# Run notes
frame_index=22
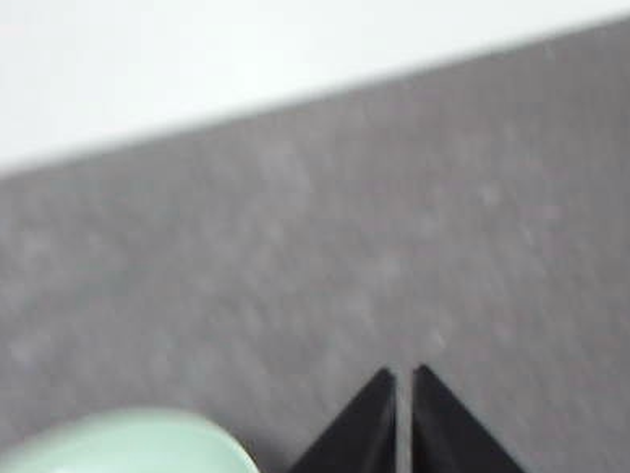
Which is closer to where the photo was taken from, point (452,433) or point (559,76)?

Point (452,433)

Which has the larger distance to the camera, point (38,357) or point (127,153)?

Point (127,153)

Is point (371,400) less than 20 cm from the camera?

Yes

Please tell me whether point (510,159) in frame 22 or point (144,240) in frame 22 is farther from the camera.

Point (144,240) in frame 22

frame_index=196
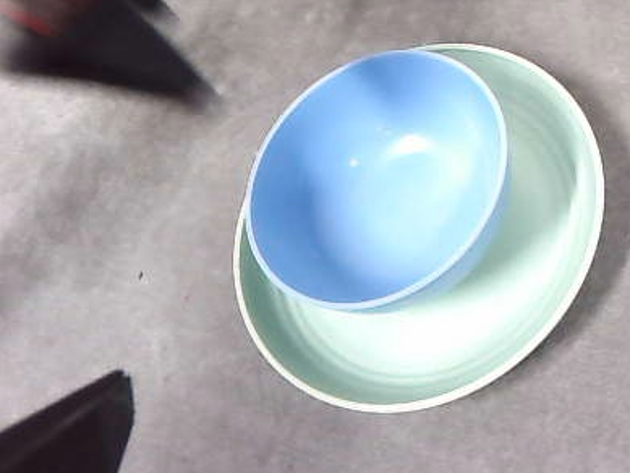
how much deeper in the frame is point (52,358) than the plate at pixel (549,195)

12.6 cm

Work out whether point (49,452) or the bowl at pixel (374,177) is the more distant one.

The bowl at pixel (374,177)

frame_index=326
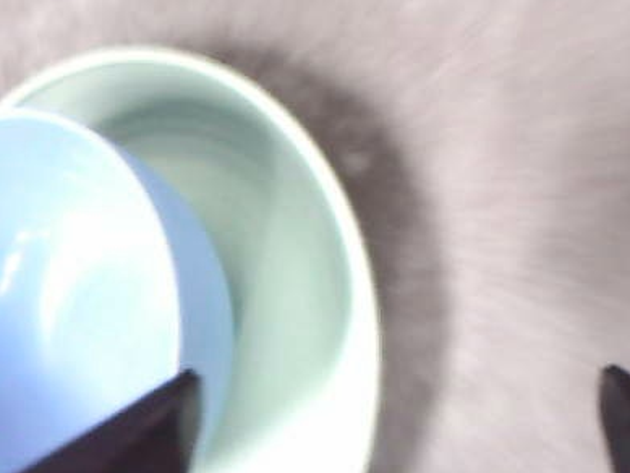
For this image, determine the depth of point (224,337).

21.0 cm

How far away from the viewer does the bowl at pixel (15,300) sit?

26.6 cm

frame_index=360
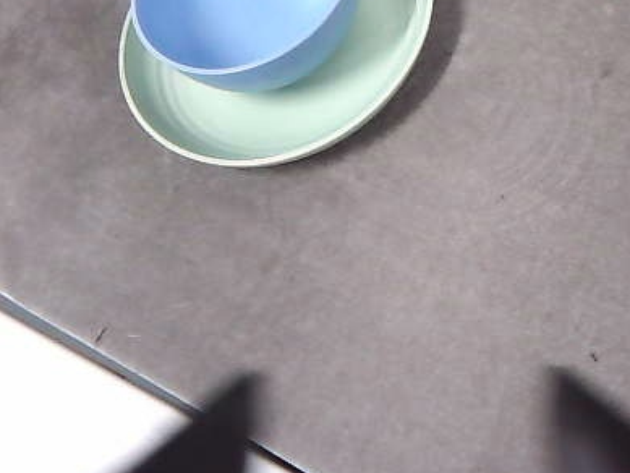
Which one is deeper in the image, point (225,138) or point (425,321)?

Point (225,138)

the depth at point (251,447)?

37.2 cm

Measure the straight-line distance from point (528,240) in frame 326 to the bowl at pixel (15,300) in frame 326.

17.6 cm

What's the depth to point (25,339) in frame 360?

44.8 cm

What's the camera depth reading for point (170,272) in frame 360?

43.0 cm

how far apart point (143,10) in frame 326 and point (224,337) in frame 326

14.0 cm

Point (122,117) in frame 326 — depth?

27.2 cm

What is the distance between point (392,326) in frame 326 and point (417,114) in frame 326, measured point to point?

6.5 cm

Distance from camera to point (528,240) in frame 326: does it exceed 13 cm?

Yes

